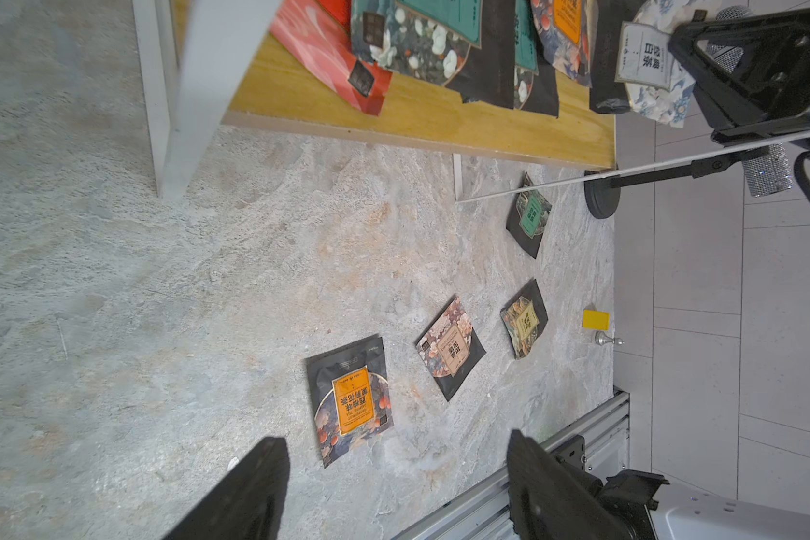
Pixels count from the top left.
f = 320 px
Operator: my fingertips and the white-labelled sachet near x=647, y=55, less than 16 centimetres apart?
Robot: no
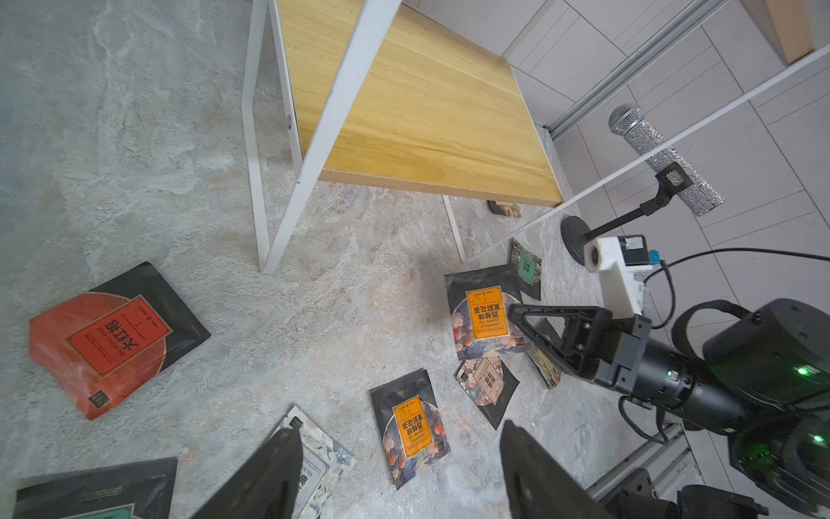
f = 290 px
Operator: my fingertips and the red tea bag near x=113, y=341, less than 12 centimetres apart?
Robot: no
